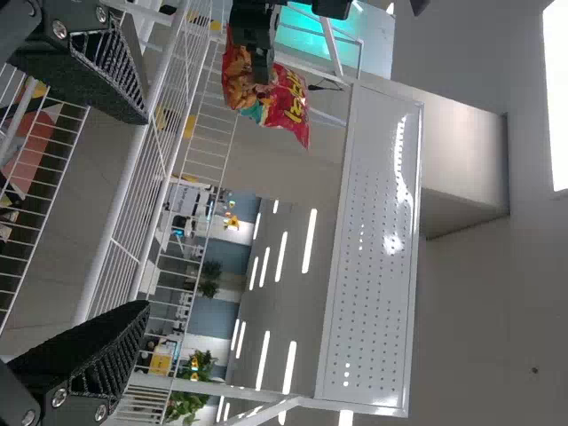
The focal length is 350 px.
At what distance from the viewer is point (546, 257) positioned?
5.833ft

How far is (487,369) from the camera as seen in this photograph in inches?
77.31

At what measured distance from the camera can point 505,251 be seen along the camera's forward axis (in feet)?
6.686

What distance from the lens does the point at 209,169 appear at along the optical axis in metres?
2.244

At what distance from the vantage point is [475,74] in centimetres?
274.0

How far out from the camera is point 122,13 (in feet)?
2.398

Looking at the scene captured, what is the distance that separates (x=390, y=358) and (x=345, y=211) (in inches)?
11.86

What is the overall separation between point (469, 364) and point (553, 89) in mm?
1664

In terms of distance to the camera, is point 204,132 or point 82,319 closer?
point 82,319

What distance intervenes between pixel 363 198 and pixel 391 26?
2092 mm

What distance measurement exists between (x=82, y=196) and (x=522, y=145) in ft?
7.669

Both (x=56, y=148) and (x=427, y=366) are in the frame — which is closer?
(x=56, y=148)

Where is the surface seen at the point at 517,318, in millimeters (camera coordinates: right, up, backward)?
(1232, -577, -1858)

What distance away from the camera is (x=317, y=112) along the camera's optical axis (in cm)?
167.0

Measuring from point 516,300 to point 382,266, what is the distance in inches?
63.70

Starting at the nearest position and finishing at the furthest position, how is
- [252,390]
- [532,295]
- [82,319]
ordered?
[82,319]
[252,390]
[532,295]

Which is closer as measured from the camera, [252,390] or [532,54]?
[252,390]

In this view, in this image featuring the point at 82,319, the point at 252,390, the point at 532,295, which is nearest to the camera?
the point at 82,319

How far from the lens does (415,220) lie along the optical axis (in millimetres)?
770

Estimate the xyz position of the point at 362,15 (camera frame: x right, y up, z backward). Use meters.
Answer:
(0.498, 1.310, -2.320)

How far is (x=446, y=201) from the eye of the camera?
6.845 ft

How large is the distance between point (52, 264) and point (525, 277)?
2.124m

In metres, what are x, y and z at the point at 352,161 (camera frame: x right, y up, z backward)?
(0.141, 0.107, -0.763)
